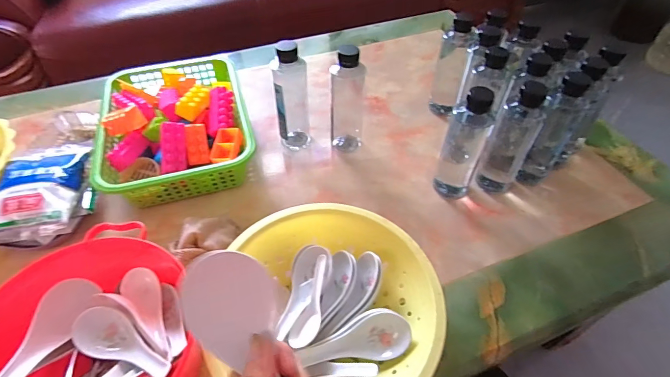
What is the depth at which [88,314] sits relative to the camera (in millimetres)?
399

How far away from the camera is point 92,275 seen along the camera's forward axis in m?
0.43

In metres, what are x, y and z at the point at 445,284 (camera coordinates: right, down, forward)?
(0.142, 0.123, 0.479)

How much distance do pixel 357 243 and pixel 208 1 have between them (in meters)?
1.05

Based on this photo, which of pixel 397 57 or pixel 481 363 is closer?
pixel 481 363

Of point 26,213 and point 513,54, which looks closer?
point 26,213

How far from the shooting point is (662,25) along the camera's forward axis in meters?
1.50

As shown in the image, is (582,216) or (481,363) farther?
(582,216)

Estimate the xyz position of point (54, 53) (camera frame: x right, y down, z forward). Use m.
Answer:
(-0.829, -0.397, 1.100)

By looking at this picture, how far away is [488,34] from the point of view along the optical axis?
55.6cm

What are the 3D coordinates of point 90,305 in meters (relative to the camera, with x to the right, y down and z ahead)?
(-0.273, 0.130, 0.416)

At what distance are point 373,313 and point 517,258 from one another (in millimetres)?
226

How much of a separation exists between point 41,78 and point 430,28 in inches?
44.10

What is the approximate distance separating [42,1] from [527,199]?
1588 mm

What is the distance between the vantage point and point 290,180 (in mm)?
609

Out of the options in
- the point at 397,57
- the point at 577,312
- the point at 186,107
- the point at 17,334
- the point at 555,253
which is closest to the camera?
the point at 17,334

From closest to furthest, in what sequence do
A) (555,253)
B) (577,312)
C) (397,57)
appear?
1. (577,312)
2. (555,253)
3. (397,57)

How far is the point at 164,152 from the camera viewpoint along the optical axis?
0.53 m

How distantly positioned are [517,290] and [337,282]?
0.23 metres

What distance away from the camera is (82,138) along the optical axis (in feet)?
2.18

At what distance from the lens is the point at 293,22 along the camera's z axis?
4.056ft

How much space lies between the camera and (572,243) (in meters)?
0.53

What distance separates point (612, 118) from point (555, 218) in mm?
1804
